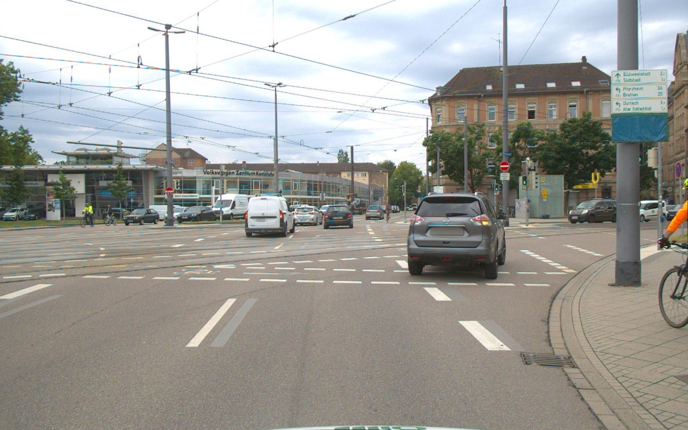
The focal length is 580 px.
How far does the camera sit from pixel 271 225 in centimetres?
2508

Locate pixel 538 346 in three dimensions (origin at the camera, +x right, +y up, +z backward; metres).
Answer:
(2.04, -1.40, -6.28)

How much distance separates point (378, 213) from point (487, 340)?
5545 cm

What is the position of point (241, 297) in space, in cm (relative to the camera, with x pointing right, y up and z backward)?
(-170, -129, -912)

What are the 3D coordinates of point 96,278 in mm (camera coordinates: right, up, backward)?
(-4753, -1200, -10879)

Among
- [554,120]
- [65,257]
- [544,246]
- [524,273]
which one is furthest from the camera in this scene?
[554,120]

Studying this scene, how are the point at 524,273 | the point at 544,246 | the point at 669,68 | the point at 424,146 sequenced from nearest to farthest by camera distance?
1. the point at 669,68
2. the point at 524,273
3. the point at 544,246
4. the point at 424,146

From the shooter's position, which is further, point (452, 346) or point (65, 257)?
point (65, 257)

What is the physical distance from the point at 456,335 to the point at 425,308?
1.74 m

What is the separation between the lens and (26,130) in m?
65.5

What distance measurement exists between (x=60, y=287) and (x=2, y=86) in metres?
65.4

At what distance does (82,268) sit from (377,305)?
24.0 feet

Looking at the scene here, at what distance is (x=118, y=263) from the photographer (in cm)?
1374

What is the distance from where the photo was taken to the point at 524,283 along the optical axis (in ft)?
36.1

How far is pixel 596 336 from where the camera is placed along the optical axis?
22.1 feet

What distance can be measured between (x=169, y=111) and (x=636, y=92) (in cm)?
3710

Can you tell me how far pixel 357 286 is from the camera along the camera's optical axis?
10.4 m

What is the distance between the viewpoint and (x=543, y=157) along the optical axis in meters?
68.3

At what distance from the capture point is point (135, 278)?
433 inches

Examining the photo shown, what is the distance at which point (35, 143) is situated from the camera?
214 ft

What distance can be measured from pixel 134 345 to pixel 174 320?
1191mm

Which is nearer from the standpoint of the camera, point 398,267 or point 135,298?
point 135,298

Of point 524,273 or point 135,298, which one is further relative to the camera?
point 524,273
